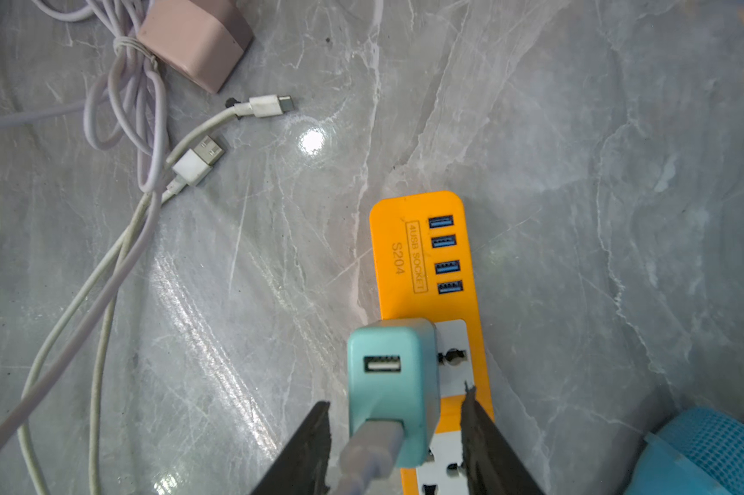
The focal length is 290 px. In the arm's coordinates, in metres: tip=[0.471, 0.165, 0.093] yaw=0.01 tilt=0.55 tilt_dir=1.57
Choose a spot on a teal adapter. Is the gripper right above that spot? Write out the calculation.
Teal adapter: pixel (393, 371)
Going straight down, the gripper lands at: (399, 416)
Error right in the picture ≈ -0.002 m
Error up in the picture ≈ 0.014 m
Picture right, in the arm's axes = (cos(yaw), sin(yaw)) = (cos(0.01), sin(0.01)) = (1.000, 0.010)
Picture up, in the arm's axes = (-sin(yaw), cos(yaw)) = (-0.010, 1.000)
Move = error right × picture right + error up × picture up = -0.002 × (1.000, 0.010) + 0.014 × (-0.010, 1.000) = (-0.002, 0.014) m
Target = tip + move = (0.471, 0.165) + (-0.002, 0.014) = (0.469, 0.179) m
Length of the move = √((-0.002)² + 0.014²) = 0.014 m
Lined up (within 0.02 m)? 0.014 < 0.02, so yes
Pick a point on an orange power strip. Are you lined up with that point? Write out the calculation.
Orange power strip: pixel (395, 267)
Going straight down, the gripper lands at: (399, 416)
Error right in the picture ≈ -0.002 m
Error up in the picture ≈ 0.047 m
Picture right, in the arm's axes = (cos(yaw), sin(yaw)) = (cos(0.01), sin(0.01)) = (1.000, 0.010)
Picture up, in the arm's axes = (-sin(yaw), cos(yaw)) = (-0.010, 1.000)
Move = error right × picture right + error up × picture up = -0.002 × (1.000, 0.010) + 0.047 × (-0.010, 1.000) = (-0.002, 0.047) m
Target = tip + move = (0.471, 0.165) + (-0.002, 0.047) = (0.469, 0.212) m
Length of the move = √((-0.002)² + 0.047²) = 0.047 m
Lined up (within 0.02 m)? 0.047 ≥ 0.02, so no
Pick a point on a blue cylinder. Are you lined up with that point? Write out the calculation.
Blue cylinder: pixel (716, 463)
Going straight down, the gripper lands at: (399, 416)
Error right in the picture ≈ 0.146 m
Error up in the picture ≈ -0.034 m
Picture right, in the arm's axes = (cos(yaw), sin(yaw)) = (cos(0.01), sin(0.01)) = (1.000, 0.010)
Picture up, in the arm's axes = (-sin(yaw), cos(yaw)) = (-0.010, 1.000)
Move = error right × picture right + error up × picture up = 0.146 × (1.000, 0.010) + (-0.034) × (-0.010, 1.000) = (0.146, -0.033) m
Target = tip + move = (0.471, 0.165) + (0.146, -0.033) = (0.617, 0.132) m
Length of the move = √(0.146² + (-0.033)²) = 0.150 m
Lined up (within 0.02 m)? 0.150 ≥ 0.02, so no
